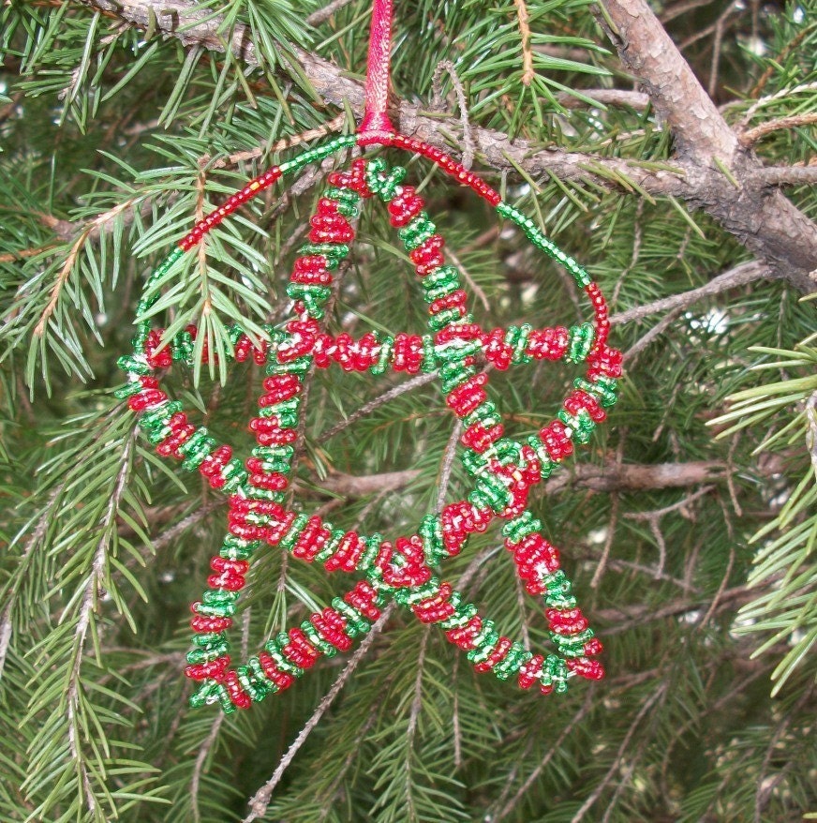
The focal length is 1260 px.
Query: Has the pine tree branch near <85, 623> got more than 0.5 m of space between it and the camera?
[a] No [b] Yes
Result: [a] No
Query: What's the depth to the spot at pixel <297, 338>?
[a] 0.148 m [b] 0.335 m [c] 0.098 m [d] 0.222 m
Result: [b] 0.335 m
Query: Estimate depth: the spot at pixel <594, 338>.
[a] 0.242 m [b] 0.341 m
Result: [b] 0.341 m
Query: Estimate the distance between the camera and the spot at pixel <22, 616>.
[a] 0.338 m [b] 0.169 m
Result: [a] 0.338 m
Query: Distance of the spot at pixel <37, 47> from the lens?
[a] 0.310 m [b] 0.465 m
Result: [a] 0.310 m
